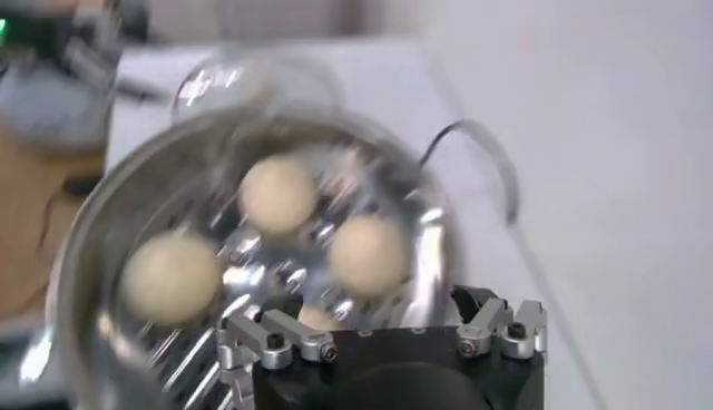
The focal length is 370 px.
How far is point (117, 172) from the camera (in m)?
0.295
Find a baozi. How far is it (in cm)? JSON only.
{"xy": [279, 193], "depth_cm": 34.4}
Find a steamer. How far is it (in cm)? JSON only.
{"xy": [77, 267], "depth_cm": 26.4}
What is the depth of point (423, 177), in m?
0.334
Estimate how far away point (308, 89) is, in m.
0.661
